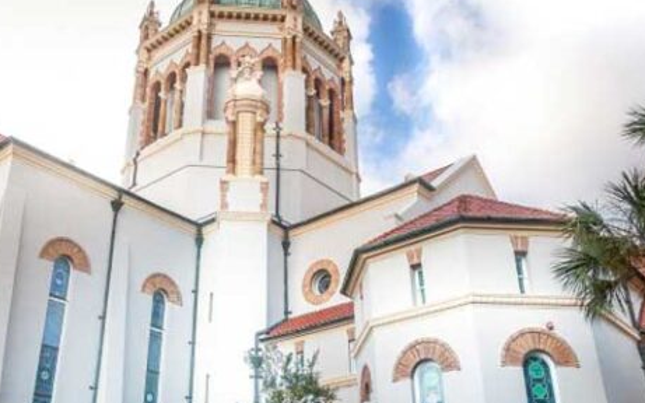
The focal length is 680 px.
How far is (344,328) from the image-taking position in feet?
62.1

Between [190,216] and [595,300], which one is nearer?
[595,300]

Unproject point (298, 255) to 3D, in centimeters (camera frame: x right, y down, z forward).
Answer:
(-84, 186, 2348)

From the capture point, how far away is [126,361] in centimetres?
1898

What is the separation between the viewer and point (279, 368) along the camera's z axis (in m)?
16.5

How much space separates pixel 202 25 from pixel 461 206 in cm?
1691

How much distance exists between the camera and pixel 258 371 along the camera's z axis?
1709 centimetres

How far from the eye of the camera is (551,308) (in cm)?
1447

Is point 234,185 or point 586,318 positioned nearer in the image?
point 586,318

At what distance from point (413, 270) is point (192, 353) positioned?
29.0 feet

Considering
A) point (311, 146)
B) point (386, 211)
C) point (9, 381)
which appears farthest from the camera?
point (311, 146)

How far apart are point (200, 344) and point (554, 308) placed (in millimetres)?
11173

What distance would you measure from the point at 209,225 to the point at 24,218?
682 centimetres

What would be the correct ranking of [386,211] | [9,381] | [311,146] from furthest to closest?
1. [311,146]
2. [386,211]
3. [9,381]

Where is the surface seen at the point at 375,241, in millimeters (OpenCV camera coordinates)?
(1279, 975, 16660)

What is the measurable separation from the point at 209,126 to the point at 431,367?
632 inches

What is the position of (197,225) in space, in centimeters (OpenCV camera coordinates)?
(-432, 85, 2337)

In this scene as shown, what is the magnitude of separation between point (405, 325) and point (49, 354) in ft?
30.7

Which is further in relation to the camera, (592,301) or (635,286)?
(635,286)

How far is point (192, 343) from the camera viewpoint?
21162 mm

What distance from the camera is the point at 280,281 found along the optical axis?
2279cm

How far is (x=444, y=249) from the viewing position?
49.9 ft

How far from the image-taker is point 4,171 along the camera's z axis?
18.2 m
